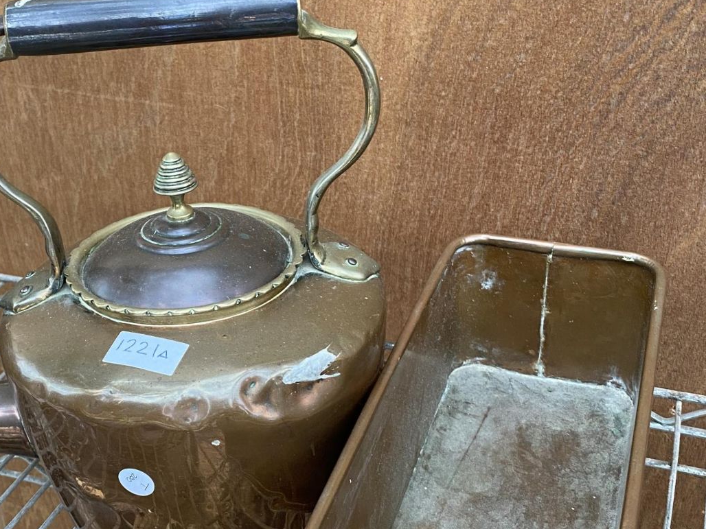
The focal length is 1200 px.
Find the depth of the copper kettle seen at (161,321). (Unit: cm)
55.8
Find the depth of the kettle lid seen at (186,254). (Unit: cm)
57.8
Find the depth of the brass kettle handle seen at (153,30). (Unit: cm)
55.7
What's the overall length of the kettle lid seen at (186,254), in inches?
4.5
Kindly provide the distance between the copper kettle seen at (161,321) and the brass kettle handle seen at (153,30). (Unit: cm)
13.5
